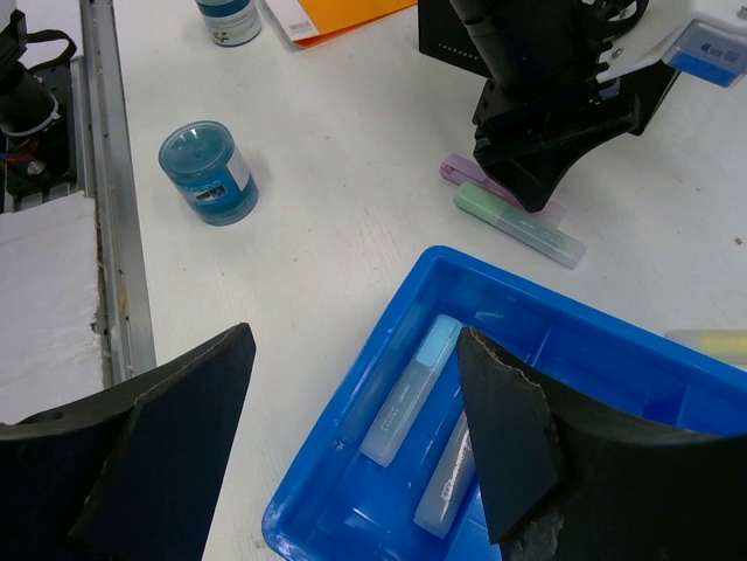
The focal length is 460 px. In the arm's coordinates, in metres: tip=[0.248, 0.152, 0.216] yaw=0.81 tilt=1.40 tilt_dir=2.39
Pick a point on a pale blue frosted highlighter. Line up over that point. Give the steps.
Pale blue frosted highlighter: pixel (409, 392)
Where the gripper would land: (386, 443)
Error right in the image ≈ 0.016 m
Error up in the image ≈ 0.035 m
Image right, in the arm's axes = (cos(yaw), sin(yaw)) = (cos(0.81), sin(0.81)) = (0.689, 0.724)
Image up, in the arm's axes = (-sin(yaw), cos(yaw)) = (-0.724, 0.689)
Move = error right × image right + error up × image up = 0.016 × (0.689, 0.724) + 0.035 × (-0.724, 0.689) = (-0.014, 0.036) m
Target = tip + move = (0.248, 0.152) + (-0.014, 0.036) = (0.234, 0.188) m
Distance to move = √((-0.014)² + 0.036²) = 0.039 m
Lined up before moving (within 0.02 m)? 0.039 ≥ 0.02, so no
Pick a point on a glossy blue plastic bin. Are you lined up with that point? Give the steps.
Glossy blue plastic bin: pixel (607, 357)
Where the gripper would land: (386, 443)
Error right in the image ≈ 0.140 m
Error up in the image ≈ 0.043 m
Image right, in the arm's axes = (cos(yaw), sin(yaw)) = (cos(0.81), sin(0.81)) = (0.689, 0.724)
Image up, in the arm's axes = (-sin(yaw), cos(yaw)) = (-0.724, 0.689)
Move = error right × image right + error up × image up = 0.140 × (0.689, 0.724) + 0.043 × (-0.724, 0.689) = (0.065, 0.131) m
Target = tip + move = (0.248, 0.152) + (0.065, 0.131) = (0.313, 0.283) m
Distance to move = √(0.065² + 0.131²) = 0.146 m
Lined up (within 0.02 m)? 0.146 ≥ 0.02, so no
